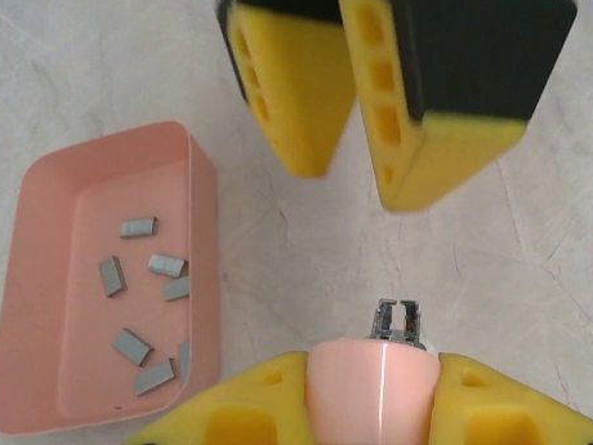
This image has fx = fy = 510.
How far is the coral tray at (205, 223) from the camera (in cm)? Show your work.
Physical span ≈ 18.4 cm
Edge pixels: (103, 137), (103, 423)
Apparent span = 423 - 137 = 286 px
Distance from the camera = focal length · physical span / apparent span = 510 · 18.4 / 286 = 32.8 cm
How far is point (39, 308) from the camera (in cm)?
33.2
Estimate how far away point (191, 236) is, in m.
0.298
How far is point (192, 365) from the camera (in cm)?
27.2
